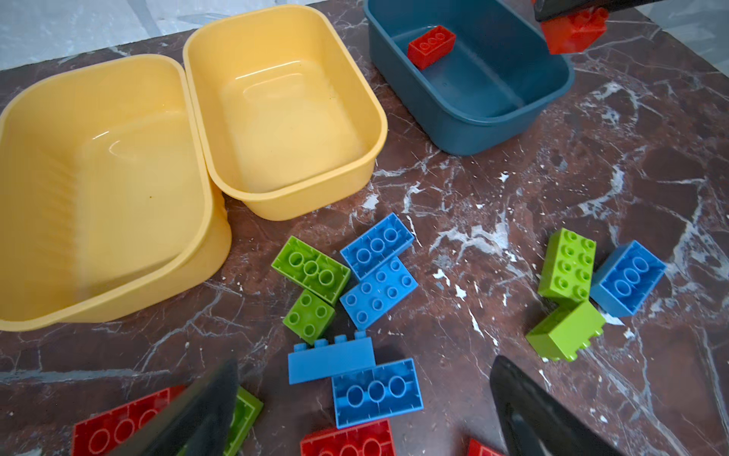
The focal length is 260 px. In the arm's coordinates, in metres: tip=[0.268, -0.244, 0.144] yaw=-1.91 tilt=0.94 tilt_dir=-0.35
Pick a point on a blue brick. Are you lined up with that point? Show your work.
Blue brick: pixel (376, 393)
Going straight down, the gripper lands at: (357, 370)
Error right in the picture ≈ 0.015 m
Error up in the picture ≈ -0.015 m
Picture right, in the arm's axes = (cos(yaw), sin(yaw)) = (cos(-1.91), sin(-1.91)) = (-0.333, -0.943)
Picture up, in the arm's axes = (-sin(yaw), cos(yaw)) = (0.943, -0.333)
Move = error right × picture right + error up × picture up = 0.015 × (-0.333, -0.943) + (-0.015) × (0.943, -0.333) = (-0.019, -0.009) m
New position = tip + move = (0.268, -0.244) + (-0.019, -0.009) = (0.249, -0.253) m
Distance to move = √((-0.019)² + (-0.009)²) = 0.021 m
Lined up (within 0.02 m)? 0.021 ≥ 0.02, so no
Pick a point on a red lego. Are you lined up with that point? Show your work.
Red lego: pixel (434, 45)
Going straight down, the gripper lands at: (357, 370)
Error right in the picture ≈ 0.104 m
Error up in the picture ≈ 0.371 m
Picture right, in the arm's axes = (cos(yaw), sin(yaw)) = (cos(-1.91), sin(-1.91)) = (-0.333, -0.943)
Picture up, in the arm's axes = (-sin(yaw), cos(yaw)) = (0.943, -0.333)
Move = error right × picture right + error up × picture up = 0.104 × (-0.333, -0.943) + 0.371 × (0.943, -0.333) = (0.315, -0.222) m
New position = tip + move = (0.268, -0.244) + (0.315, -0.222) = (0.583, -0.466) m
Distance to move = √(0.315² + (-0.222)²) = 0.385 m
Lined up (within 0.02 m)? 0.385 ≥ 0.02, so no
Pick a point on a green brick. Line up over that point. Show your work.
Green brick: pixel (302, 263)
Going straight down, the gripper lands at: (357, 370)
Error right in the picture ≈ -0.049 m
Error up in the picture ≈ 0.080 m
Picture right, in the arm's axes = (cos(yaw), sin(yaw)) = (cos(-1.91), sin(-1.91)) = (-0.333, -0.943)
Picture up, in the arm's axes = (-sin(yaw), cos(yaw)) = (0.943, -0.333)
Move = error right × picture right + error up × picture up = -0.049 × (-0.333, -0.943) + 0.080 × (0.943, -0.333) = (0.092, 0.020) m
New position = tip + move = (0.268, -0.244) + (0.092, 0.020) = (0.360, -0.224) m
Distance to move = √(0.092² + 0.020²) = 0.094 m
Lined up already (within 0.02 m)? 0.094 ≥ 0.02, so no
